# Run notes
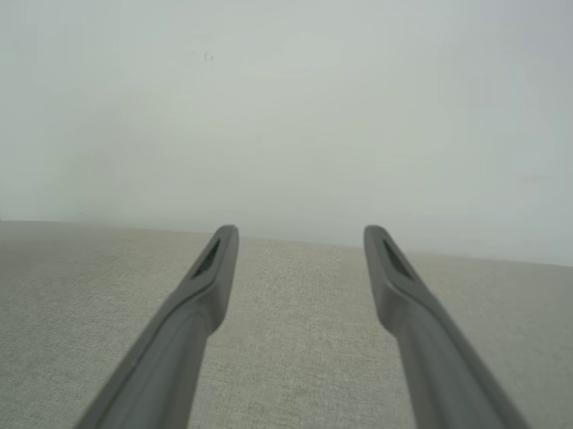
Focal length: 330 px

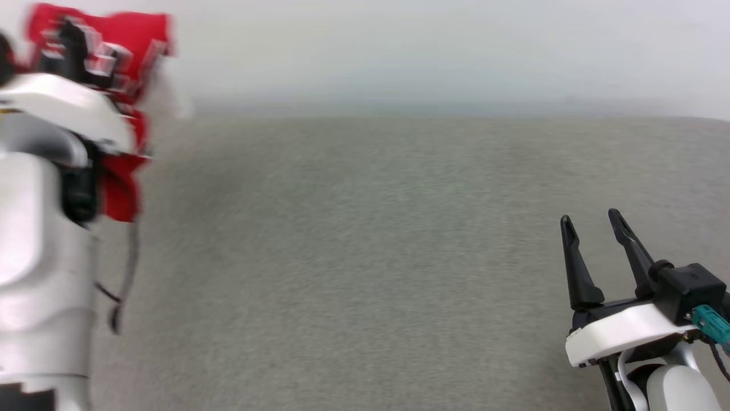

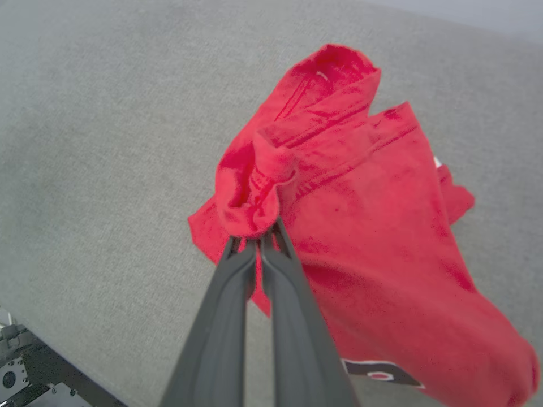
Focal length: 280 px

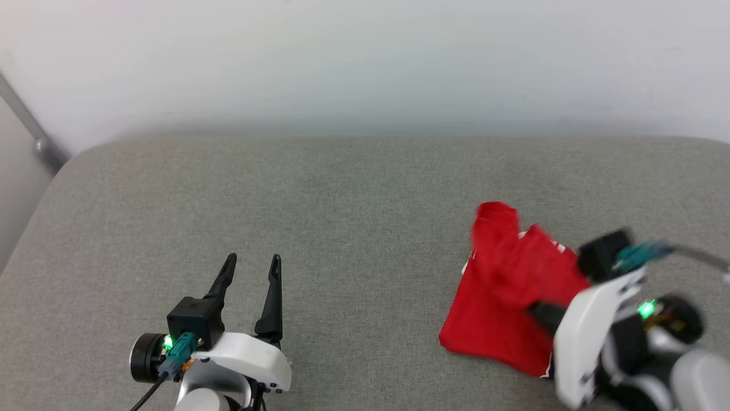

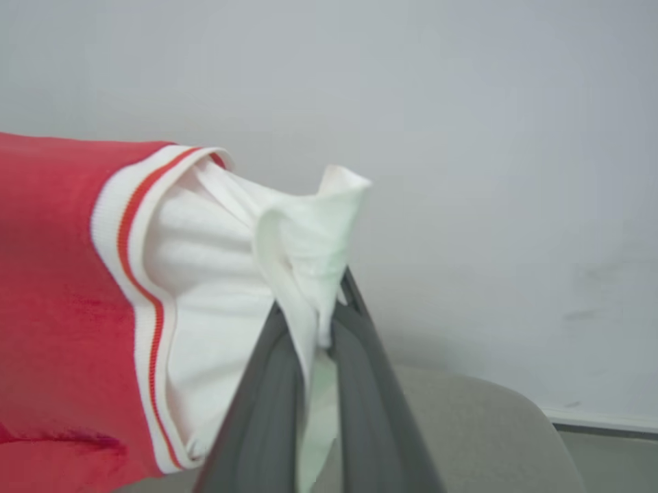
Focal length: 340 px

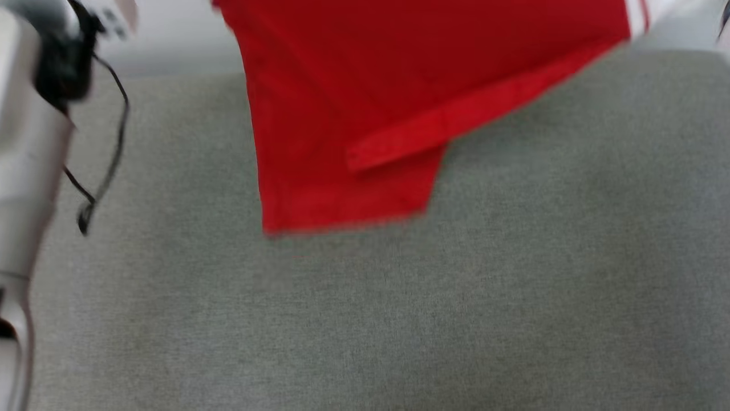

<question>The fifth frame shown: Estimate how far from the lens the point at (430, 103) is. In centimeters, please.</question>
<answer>approximately 37 centimetres</answer>
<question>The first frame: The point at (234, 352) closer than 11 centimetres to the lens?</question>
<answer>no</answer>
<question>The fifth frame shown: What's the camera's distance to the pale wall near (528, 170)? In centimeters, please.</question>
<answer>approximately 42 centimetres</answer>
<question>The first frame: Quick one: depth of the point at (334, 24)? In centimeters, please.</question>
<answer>approximately 47 centimetres</answer>
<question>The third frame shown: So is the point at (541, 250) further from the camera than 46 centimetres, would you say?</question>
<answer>no</answer>
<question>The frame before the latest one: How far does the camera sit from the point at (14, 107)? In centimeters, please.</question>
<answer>approximately 38 centimetres</answer>
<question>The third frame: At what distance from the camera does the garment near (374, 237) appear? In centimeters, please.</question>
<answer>approximately 18 centimetres</answer>
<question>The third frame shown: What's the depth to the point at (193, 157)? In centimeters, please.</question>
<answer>approximately 26 centimetres</answer>
